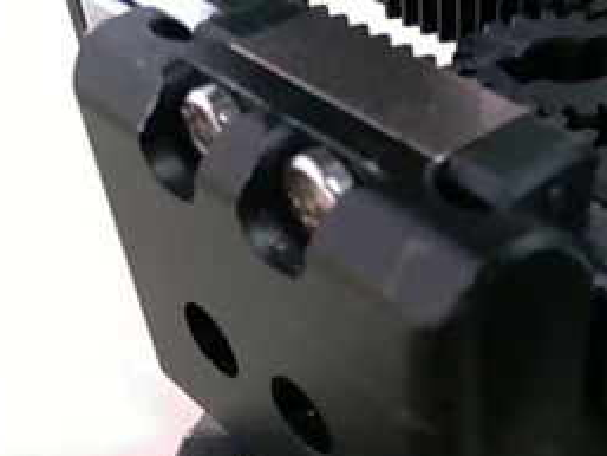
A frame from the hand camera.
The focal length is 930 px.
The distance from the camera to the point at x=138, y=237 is 3 in.
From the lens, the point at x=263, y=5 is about 3 in away.
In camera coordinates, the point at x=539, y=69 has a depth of 3 in.
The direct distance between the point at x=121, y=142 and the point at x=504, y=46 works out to 1 in.
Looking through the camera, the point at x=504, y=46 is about 3 in away.
